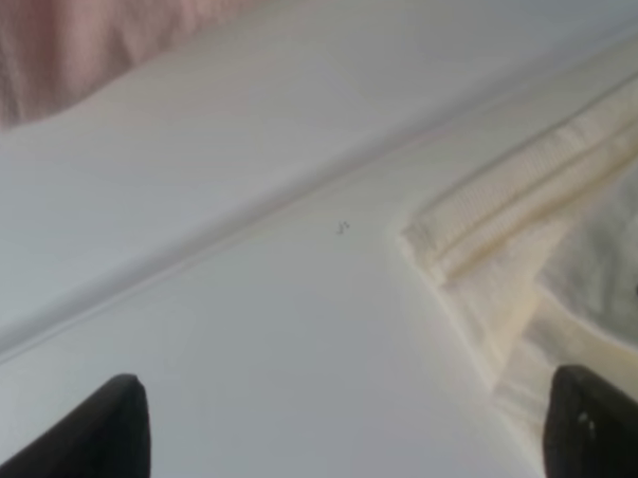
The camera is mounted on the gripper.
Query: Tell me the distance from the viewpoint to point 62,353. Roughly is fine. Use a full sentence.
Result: The range from the camera to point 62,353 is 21cm.
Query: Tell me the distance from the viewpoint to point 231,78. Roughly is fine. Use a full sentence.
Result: The range from the camera to point 231,78 is 19cm.
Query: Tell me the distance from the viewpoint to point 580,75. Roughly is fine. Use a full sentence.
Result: The range from the camera to point 580,75 is 20cm.
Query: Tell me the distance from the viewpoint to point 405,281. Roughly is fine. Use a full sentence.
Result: The range from the camera to point 405,281 is 22cm.
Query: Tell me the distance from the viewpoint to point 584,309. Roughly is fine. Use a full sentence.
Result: The range from the camera to point 584,309 is 23cm.
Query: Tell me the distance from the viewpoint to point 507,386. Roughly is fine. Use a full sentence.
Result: The range from the camera to point 507,386 is 23cm.
